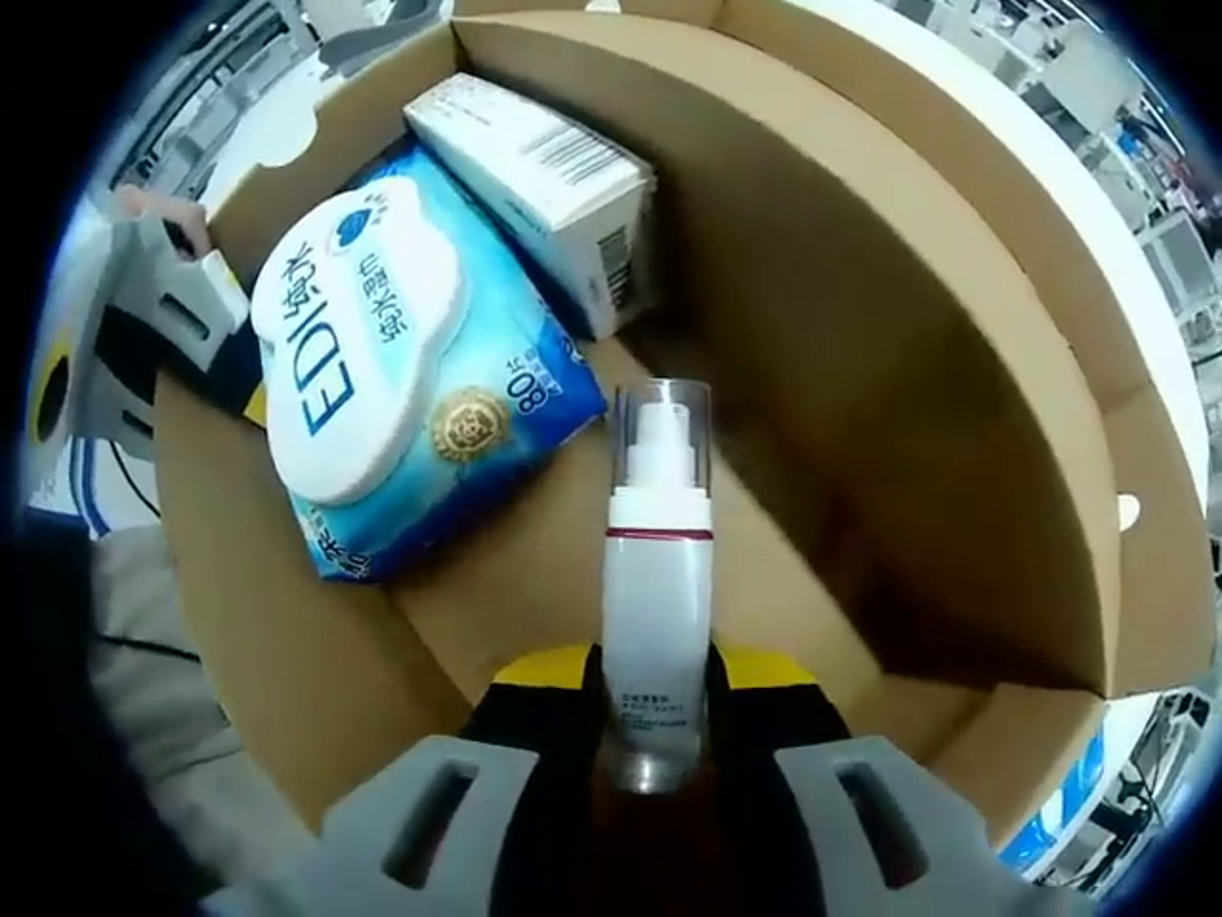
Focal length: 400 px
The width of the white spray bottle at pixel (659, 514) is 1.1 inches.
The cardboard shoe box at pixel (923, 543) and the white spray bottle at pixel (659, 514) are 2.8 inches apart.
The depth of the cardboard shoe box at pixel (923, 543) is 3.3 inches.
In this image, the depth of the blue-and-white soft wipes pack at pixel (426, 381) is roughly 3.0 inches.
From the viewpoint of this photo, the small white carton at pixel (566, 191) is 2.8 inches away.
